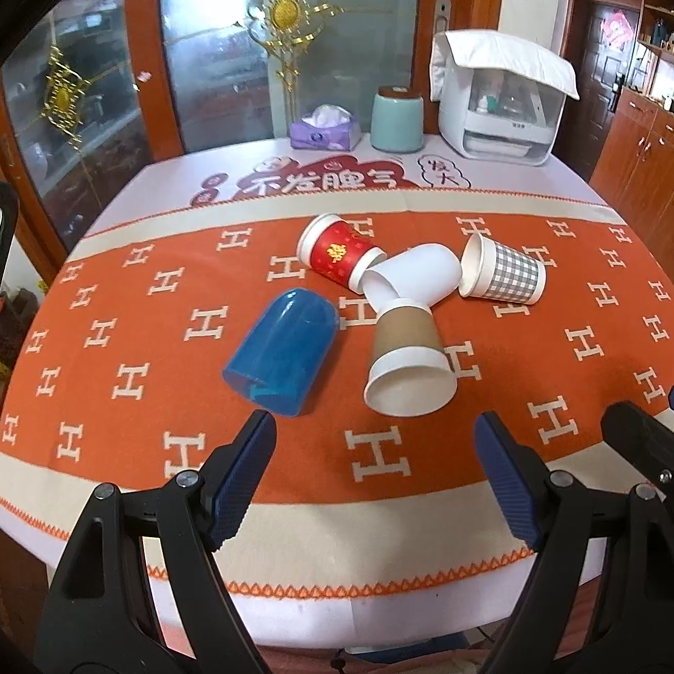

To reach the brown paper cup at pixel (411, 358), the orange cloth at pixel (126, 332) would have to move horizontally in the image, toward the right.
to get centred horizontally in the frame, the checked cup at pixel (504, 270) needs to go left.
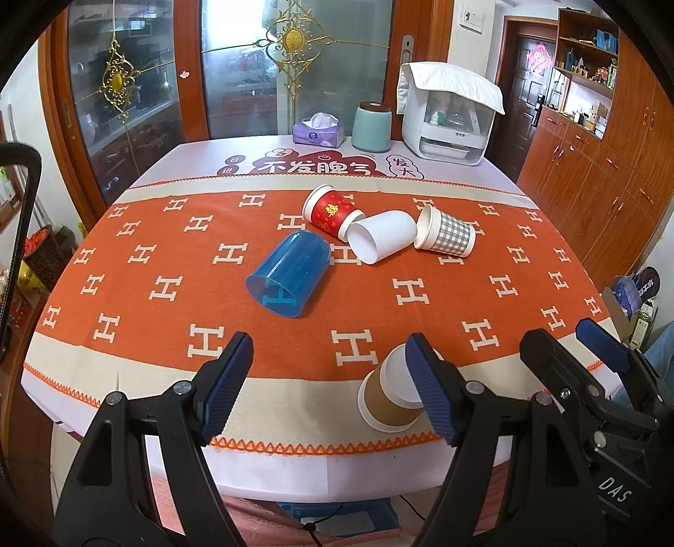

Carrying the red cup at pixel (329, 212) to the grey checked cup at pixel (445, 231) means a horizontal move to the right in the frame.
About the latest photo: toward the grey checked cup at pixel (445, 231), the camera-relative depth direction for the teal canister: closer
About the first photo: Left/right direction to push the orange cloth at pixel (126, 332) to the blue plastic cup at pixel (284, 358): right.
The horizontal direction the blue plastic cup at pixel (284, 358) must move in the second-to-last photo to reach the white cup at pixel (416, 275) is right.
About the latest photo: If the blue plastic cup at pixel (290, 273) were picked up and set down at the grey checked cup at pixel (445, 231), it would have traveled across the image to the right.
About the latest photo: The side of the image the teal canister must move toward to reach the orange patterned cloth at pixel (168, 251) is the left.
